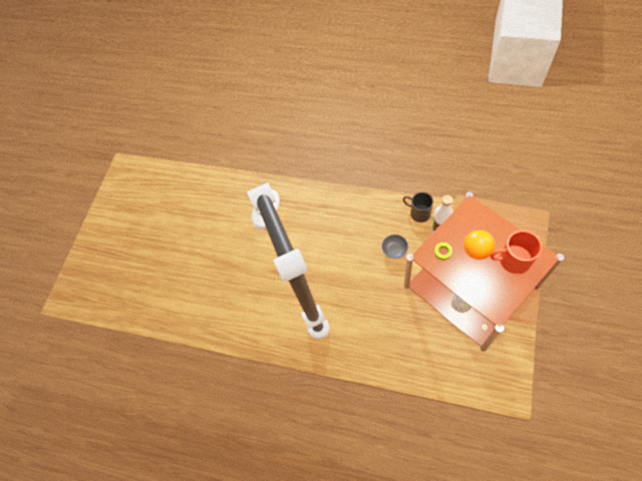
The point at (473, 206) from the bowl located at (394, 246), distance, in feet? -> Approximately 1 ft
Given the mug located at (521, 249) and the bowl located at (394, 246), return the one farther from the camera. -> The bowl
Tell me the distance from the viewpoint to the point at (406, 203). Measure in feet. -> Approximately 6 ft
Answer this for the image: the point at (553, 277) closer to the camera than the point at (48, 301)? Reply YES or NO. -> NO
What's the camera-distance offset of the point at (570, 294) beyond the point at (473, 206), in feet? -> Approximately 3 ft
